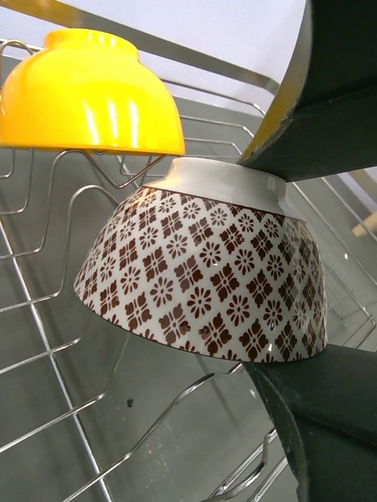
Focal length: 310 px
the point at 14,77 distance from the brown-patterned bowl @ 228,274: 15 centimetres
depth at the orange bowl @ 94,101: 15 centimetres
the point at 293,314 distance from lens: 7 centimetres
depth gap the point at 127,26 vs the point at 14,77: 8 centimetres
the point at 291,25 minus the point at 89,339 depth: 29 centimetres
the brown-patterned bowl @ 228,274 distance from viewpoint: 9 centimetres
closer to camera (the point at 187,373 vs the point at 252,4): The point at 187,373
